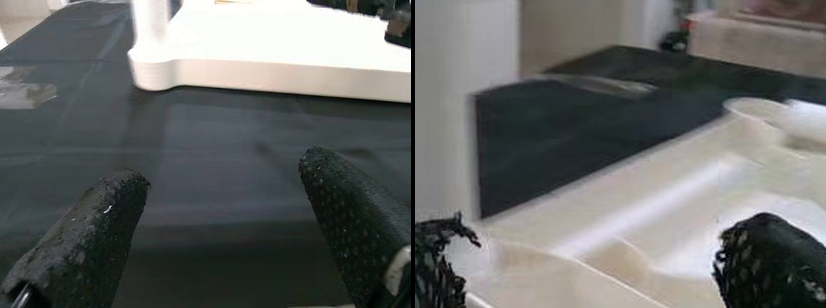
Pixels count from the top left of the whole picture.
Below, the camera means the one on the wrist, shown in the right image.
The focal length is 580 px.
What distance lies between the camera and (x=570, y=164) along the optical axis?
40.2 cm

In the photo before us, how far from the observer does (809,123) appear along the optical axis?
15.81 inches

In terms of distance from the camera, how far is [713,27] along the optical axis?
1.066 m

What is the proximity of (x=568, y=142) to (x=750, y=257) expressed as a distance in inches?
13.98

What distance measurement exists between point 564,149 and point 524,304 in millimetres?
212

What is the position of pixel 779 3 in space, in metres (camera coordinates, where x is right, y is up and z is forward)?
(0.260, 0.249, 1.038)

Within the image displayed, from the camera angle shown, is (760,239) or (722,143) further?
(722,143)

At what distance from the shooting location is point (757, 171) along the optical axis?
39.4 cm

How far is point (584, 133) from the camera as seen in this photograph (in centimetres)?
46.1

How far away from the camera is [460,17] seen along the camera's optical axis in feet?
0.625

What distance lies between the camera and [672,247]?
29.2 cm

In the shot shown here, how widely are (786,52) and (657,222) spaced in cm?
79.3

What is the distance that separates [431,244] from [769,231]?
0.170 feet

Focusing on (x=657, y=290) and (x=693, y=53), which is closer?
(x=657, y=290)

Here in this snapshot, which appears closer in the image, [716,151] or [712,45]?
[716,151]

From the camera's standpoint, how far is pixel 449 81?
193 mm

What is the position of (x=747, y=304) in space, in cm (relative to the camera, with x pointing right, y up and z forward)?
(1.9, -2.3, 9.0)
